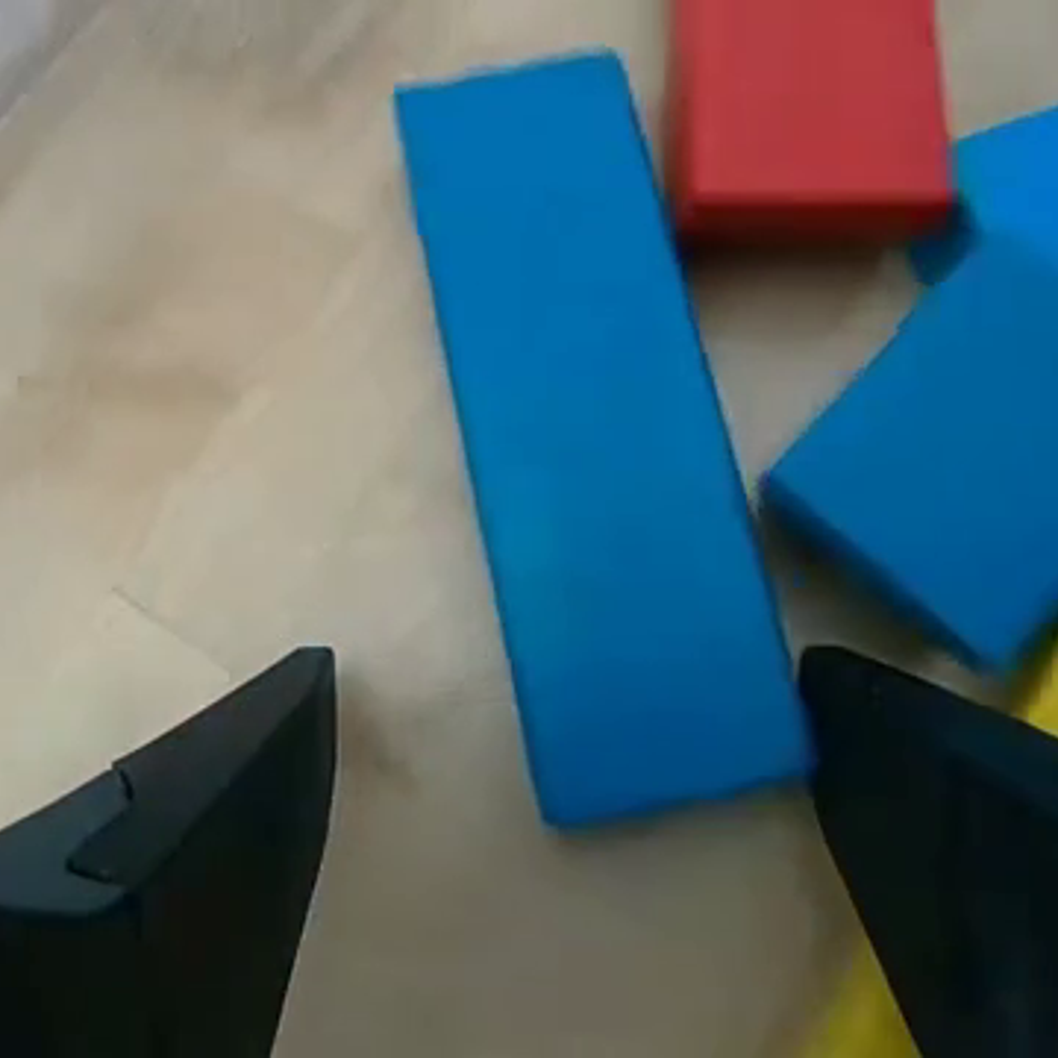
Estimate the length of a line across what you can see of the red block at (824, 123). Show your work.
Physical size ≈ 3.1 cm
Endpoints: (671, 123), (947, 123)
Size in the image = 947 − 671 = 276 px
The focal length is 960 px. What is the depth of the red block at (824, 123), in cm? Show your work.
Distance from the camera = focal length × physical size ÷ size in the image = 960 × 3.1 ÷ 276 = 10.8 cm
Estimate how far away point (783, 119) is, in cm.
10.9
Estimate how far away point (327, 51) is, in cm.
13.7
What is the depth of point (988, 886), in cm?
7.2
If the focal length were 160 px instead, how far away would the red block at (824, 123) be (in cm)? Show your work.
Distance from the camera = focal length × physical size ÷ size in the image = 160 × 3.1 ÷ 276 = 1.8 cm
